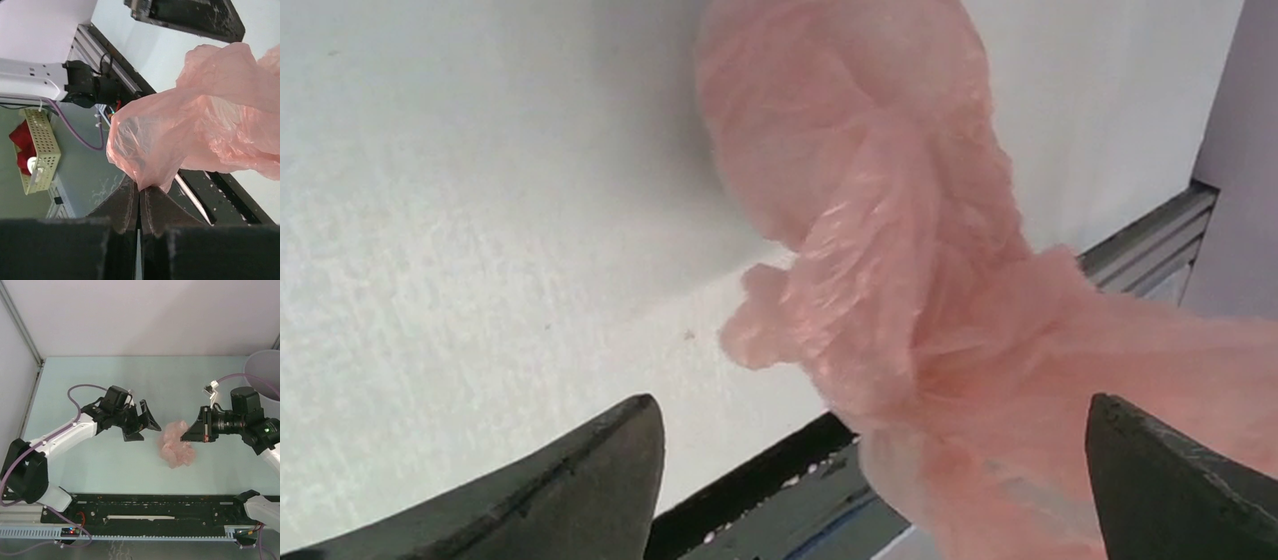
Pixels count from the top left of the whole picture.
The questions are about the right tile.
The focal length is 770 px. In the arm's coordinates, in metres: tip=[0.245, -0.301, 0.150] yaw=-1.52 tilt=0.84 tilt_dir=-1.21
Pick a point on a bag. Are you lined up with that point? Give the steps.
Bag: pixel (889, 225)
Going straight down, the gripper lands at: (527, 183)
Error right in the picture ≈ 0.050 m
Error up in the picture ≈ 0.002 m
Picture right, in the arm's axes = (cos(yaw), sin(yaw)) = (cos(-1.52), sin(-1.52)) = (0.051, -0.999)
Picture up, in the arm's axes = (-sin(yaw), cos(yaw)) = (0.999, 0.051)
Move = error right × picture right + error up × picture up = 0.050 × (0.051, -0.999) + 0.002 × (0.999, 0.051) = (0.005, -0.050) m
Goal = tip + move = (0.245, -0.301) + (0.005, -0.050) = (0.250, -0.351) m
Length of the move = √(0.005² + (-0.050)²) = 0.050 m
Lined up (within 0.02 m)? 0.050 ≥ 0.02, so no
